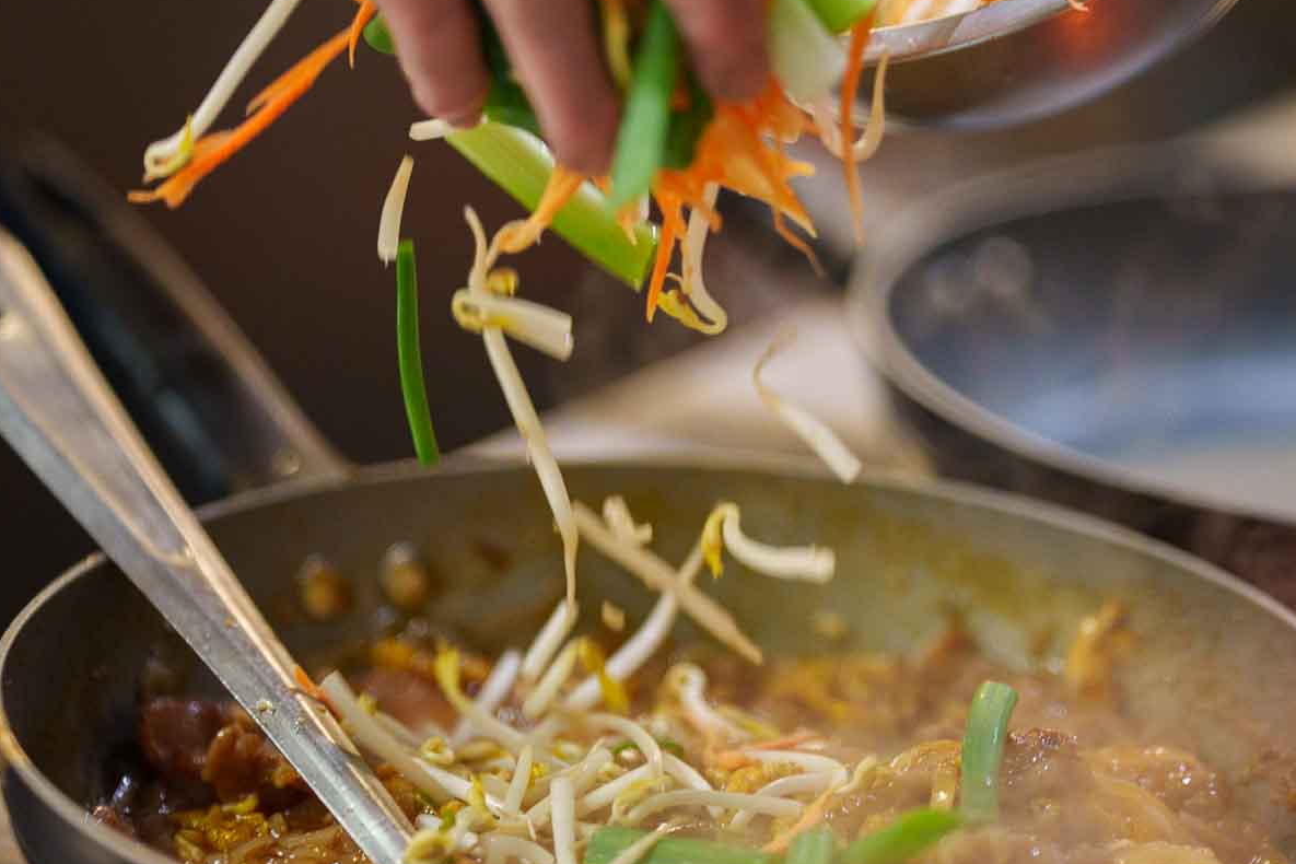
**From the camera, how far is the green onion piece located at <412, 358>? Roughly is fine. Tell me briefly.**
22 inches.

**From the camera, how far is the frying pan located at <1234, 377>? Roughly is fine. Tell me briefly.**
32 inches.

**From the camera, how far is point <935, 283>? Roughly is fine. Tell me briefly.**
30 inches.

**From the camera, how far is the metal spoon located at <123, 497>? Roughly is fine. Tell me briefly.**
22 inches.

